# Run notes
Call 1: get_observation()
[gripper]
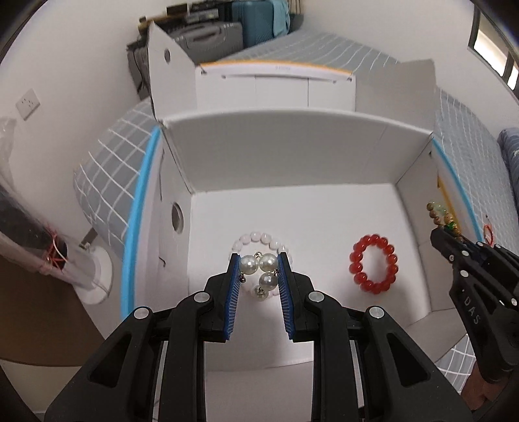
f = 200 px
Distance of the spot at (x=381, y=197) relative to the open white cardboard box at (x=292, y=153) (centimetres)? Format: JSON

{"answer_cm": 16.8}

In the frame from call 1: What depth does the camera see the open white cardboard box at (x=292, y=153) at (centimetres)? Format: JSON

{"answer_cm": 21.3}

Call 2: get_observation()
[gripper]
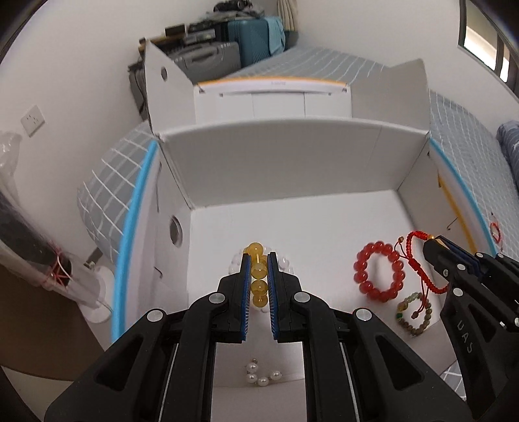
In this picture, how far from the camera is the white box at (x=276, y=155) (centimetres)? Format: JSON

{"answer_cm": 20.5}

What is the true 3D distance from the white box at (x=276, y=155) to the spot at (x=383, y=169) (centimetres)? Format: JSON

{"answer_cm": 16.0}

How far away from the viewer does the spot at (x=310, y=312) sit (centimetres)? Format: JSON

{"answer_cm": 6.6}

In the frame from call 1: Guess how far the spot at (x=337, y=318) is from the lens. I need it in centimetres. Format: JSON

{"answer_cm": 6.1}

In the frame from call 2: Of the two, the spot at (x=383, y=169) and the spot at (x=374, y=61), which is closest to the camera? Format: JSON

{"answer": "spot at (x=383, y=169)"}

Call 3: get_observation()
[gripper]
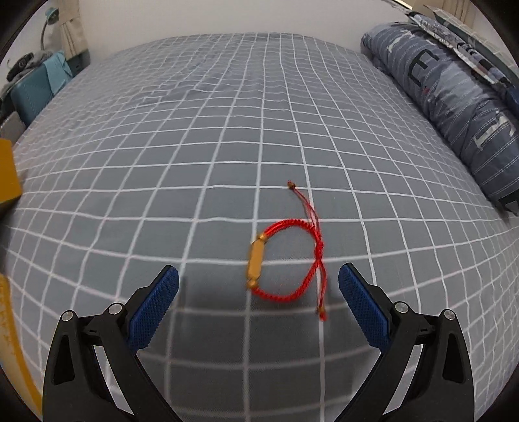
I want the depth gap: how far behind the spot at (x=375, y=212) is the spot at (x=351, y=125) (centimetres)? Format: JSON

{"answer_cm": 11.5}

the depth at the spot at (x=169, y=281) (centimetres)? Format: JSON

{"answer_cm": 9.7}

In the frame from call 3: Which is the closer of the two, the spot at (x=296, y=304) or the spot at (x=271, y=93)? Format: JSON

{"answer": "spot at (x=296, y=304)"}

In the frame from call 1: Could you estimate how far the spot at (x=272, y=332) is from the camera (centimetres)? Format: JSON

{"answer_cm": 18.5}

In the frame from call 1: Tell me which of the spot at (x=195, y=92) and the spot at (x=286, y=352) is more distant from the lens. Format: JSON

{"answer": "spot at (x=195, y=92)"}

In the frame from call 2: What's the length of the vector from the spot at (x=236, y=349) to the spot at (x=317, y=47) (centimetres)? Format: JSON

{"answer_cm": 138.7}

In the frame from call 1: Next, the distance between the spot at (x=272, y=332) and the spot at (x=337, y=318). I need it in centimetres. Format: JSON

{"answer_cm": 15.3}

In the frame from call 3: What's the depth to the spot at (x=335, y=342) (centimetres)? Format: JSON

{"answer_cm": 10.8}

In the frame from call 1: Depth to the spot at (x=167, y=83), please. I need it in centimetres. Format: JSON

{"answer_cm": 17.2}

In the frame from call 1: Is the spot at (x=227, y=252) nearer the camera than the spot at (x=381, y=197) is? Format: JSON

{"answer": true}

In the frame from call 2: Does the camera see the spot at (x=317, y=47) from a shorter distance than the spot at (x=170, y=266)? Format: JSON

{"answer": false}

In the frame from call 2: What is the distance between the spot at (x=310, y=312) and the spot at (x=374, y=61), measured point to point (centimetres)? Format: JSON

{"answer_cm": 130.5}

